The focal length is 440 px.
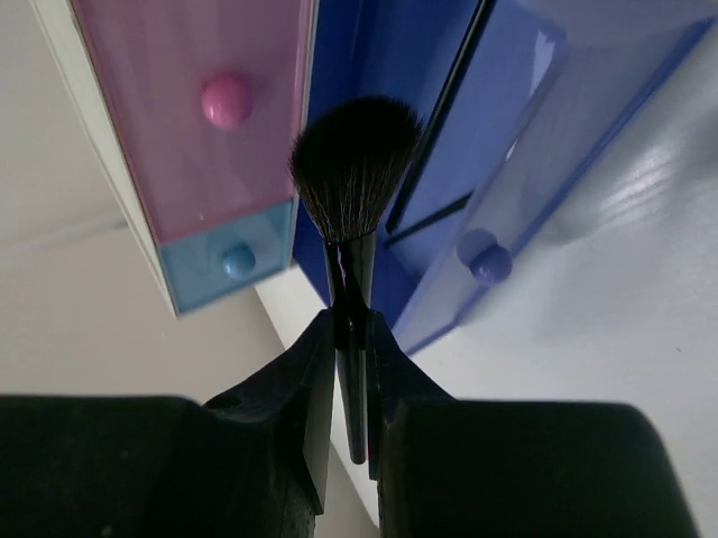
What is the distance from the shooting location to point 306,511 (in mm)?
74

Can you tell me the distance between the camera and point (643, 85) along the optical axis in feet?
0.472

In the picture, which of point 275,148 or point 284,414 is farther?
point 275,148

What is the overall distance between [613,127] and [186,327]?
76.3 cm

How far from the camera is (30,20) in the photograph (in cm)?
40.7

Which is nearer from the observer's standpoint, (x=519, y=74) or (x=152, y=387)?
(x=519, y=74)

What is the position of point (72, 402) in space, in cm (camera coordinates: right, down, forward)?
(-2.3, 1.1, 3.4)

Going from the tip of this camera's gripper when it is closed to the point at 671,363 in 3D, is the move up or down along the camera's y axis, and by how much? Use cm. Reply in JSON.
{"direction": "down", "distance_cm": 2.3}

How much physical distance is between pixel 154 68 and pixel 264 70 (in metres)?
0.041

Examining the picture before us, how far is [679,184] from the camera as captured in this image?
0.520 feet

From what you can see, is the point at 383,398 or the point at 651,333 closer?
the point at 383,398

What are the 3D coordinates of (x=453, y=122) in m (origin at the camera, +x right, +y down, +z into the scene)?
(0.046, -0.077, 0.237)

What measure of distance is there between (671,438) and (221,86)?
0.245 metres

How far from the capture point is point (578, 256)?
20.6cm

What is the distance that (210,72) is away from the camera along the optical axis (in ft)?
0.521

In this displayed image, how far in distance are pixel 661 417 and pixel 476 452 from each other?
0.218 m

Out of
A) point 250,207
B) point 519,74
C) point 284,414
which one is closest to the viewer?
point 284,414

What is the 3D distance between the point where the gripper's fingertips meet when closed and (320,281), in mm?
146

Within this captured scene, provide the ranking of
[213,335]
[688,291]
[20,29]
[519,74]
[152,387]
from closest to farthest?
[688,291]
[519,74]
[20,29]
[152,387]
[213,335]

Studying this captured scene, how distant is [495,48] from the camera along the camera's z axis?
19.8 centimetres

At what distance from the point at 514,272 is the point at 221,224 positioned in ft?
0.525

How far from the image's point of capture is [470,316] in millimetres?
291

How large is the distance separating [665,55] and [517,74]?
0.069 metres

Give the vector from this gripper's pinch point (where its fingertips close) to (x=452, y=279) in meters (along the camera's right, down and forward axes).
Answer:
(0.043, -0.013, 0.049)

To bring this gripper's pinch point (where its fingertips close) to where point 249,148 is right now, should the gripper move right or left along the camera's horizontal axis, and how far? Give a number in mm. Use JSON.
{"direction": "left", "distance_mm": 48}

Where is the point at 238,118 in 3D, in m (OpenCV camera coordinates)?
(-0.051, -0.057, 0.170)

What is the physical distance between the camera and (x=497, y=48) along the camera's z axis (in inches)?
7.76
